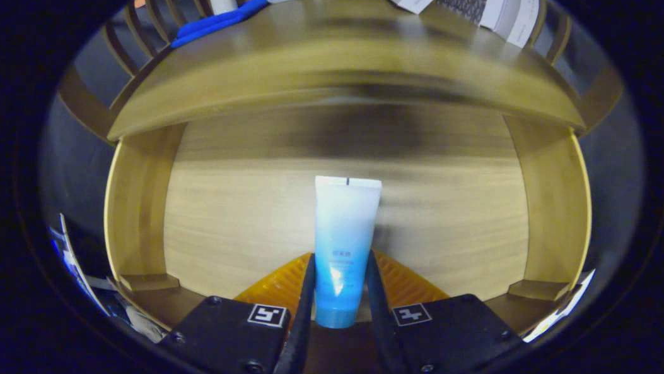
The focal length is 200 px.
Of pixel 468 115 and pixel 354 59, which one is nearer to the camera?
pixel 354 59

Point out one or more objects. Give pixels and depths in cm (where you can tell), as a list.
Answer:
- blue-and-white squeeze tube (344, 240): 11.7 cm
- open drawer (137, 209)

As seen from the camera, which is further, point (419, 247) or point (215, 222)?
point (215, 222)

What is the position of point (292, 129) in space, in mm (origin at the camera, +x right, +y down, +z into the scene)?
(-43, -69, 206)

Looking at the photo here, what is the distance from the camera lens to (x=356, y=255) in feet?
0.383

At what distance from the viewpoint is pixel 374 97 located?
93mm

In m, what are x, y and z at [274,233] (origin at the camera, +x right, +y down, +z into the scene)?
(-0.052, 0.048, 0.175)

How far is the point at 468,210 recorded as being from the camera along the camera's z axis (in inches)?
6.31

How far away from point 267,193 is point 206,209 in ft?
0.257

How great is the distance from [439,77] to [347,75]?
0.056 metres

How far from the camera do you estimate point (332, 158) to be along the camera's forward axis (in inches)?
7.53

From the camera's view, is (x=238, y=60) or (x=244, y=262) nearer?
(x=238, y=60)

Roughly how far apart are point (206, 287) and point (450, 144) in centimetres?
31.6

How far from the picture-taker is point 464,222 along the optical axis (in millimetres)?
158

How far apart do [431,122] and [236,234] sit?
24.3cm

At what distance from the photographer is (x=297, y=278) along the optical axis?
0.105 meters

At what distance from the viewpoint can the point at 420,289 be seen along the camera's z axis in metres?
0.083

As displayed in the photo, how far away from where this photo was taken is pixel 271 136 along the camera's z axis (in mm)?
207
